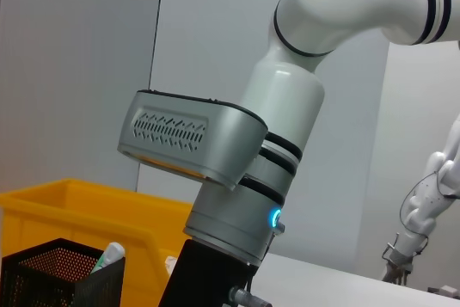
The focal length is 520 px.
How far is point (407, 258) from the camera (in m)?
1.979
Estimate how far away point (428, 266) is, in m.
2.408
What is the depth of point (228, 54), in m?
0.925
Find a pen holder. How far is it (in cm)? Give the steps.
Position in the image: (50, 290)
Edges: (0, 285), (121, 285)
Span in pixels = 121 - 0 = 121 px
Real span ≈ 9.5 cm
Distance = focal length * real span / span in pixels = 520 * 9.5 / 121 = 40.8 cm
